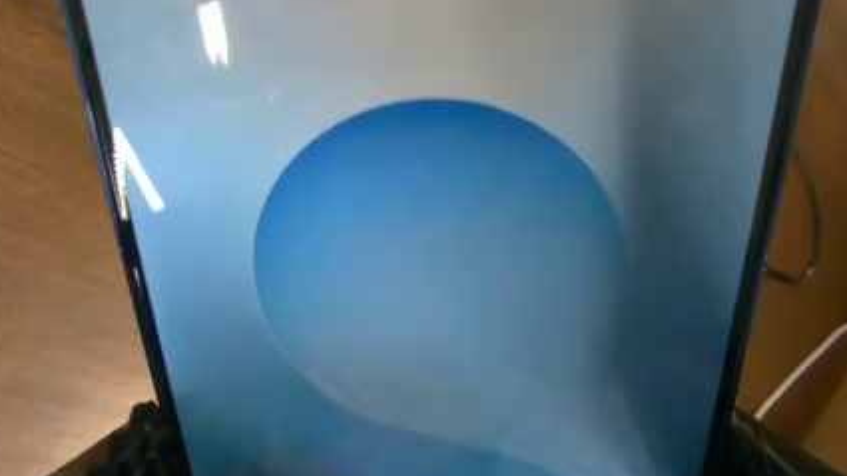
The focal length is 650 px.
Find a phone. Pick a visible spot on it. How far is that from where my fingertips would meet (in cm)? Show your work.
Where the fingertips would meet: pixel (443, 445), depth ≈ 9.5 cm
Phone: pixel (441, 62), depth ≈ 6.8 cm
Forward = object depth − fingertip depth = 6.8 − 9.5 = -2.7 cm
Right of the fingertips ≈ 0.0 cm
Down from the fingertips ≈ -5.0 cm
Total distance = √(forward² + right² + down²) = √((-2.7)² + 0.0² + (-5.0)²) = 5.7 cm
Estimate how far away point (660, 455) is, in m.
0.087
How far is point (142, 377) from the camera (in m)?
0.370
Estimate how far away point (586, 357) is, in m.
0.082
